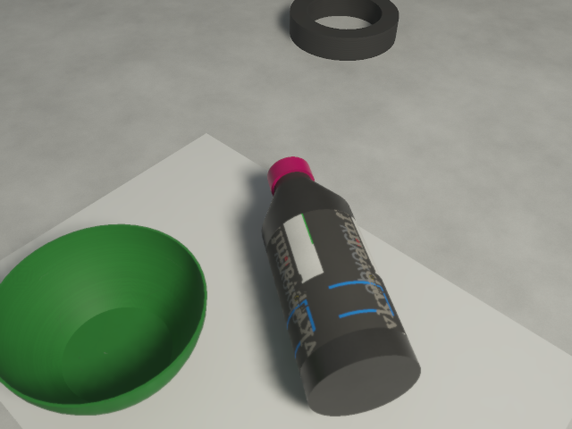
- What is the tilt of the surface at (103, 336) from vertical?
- approx. 90°
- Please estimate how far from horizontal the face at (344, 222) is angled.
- approx. 30°
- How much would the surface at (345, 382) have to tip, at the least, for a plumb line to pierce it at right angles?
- approx. 90°
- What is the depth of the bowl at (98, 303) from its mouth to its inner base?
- approx. 1.8 inches
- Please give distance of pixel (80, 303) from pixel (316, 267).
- approx. 5.5 inches
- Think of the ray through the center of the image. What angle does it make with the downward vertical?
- approx. 44°
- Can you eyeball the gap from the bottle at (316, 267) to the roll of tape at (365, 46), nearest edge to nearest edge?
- approx. 7.9 inches
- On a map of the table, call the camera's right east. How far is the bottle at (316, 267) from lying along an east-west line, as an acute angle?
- approx. 77°
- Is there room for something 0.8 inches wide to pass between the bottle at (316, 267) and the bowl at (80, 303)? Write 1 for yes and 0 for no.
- 1
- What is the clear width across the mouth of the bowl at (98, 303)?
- approx. 4.1 inches
